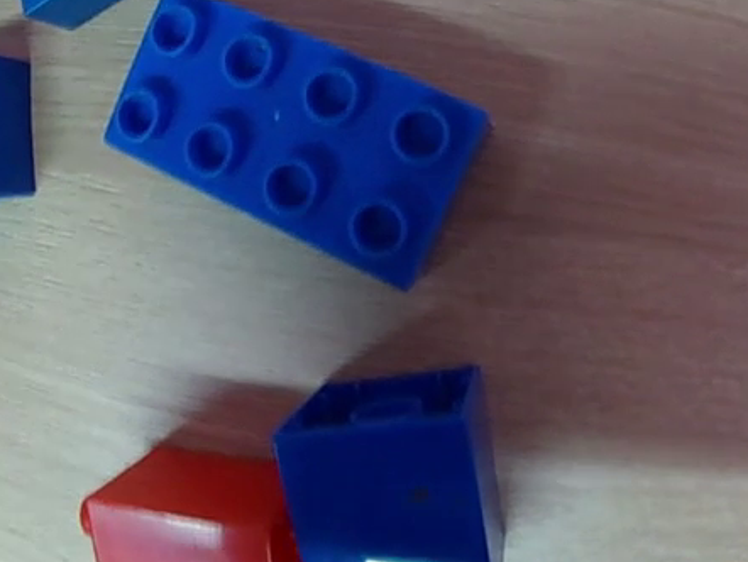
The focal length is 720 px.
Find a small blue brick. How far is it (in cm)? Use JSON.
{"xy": [395, 503], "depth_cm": 10.7}
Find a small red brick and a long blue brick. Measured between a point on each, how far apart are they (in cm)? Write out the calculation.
Small red brick: at (192, 545), depth ≈ 11.3 cm
Long blue brick: at (297, 134), depth ≈ 11.5 cm
Difference in the image plane ≈ 7.3 cm
Depth difference = 11.5 - 11.3 = 0.2 cm
Distance = √(difference in the image plane² + depth difference²) = √(7.3² + 0.2²) = 7.3 cm
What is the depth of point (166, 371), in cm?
14.3
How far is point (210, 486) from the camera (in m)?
0.127
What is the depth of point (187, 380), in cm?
14.2
